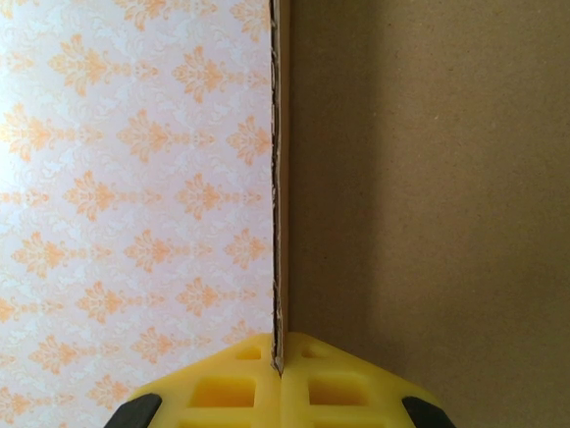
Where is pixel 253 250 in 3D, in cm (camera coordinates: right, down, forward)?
(-4.2, 4.9, 51.7)

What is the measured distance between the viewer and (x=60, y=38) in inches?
15.22

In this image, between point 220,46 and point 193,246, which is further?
point 193,246

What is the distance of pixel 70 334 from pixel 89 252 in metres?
0.120

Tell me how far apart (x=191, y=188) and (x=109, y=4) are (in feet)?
0.700

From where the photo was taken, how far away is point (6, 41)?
0.376 meters

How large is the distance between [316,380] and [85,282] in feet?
1.572

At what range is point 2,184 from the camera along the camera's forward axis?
0.417 m

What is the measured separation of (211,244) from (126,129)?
175 mm

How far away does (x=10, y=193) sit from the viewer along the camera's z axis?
1.383ft

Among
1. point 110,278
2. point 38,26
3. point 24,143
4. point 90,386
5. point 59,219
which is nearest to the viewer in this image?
point 38,26

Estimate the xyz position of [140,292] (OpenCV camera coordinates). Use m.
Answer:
(-0.188, 0.102, 0.498)

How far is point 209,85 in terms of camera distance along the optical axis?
1.435 feet

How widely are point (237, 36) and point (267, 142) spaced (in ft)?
0.407

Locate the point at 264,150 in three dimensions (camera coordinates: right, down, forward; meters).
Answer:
(-0.026, -0.078, 0.477)

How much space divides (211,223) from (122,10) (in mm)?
256

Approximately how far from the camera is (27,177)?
1.381 feet

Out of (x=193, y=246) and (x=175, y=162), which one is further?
(x=193, y=246)

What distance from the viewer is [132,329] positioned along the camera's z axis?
1.682 feet

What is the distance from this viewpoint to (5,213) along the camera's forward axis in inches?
16.82

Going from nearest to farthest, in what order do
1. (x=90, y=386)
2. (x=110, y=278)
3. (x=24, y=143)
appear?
(x=24, y=143) < (x=110, y=278) < (x=90, y=386)

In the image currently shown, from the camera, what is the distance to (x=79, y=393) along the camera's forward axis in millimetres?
525
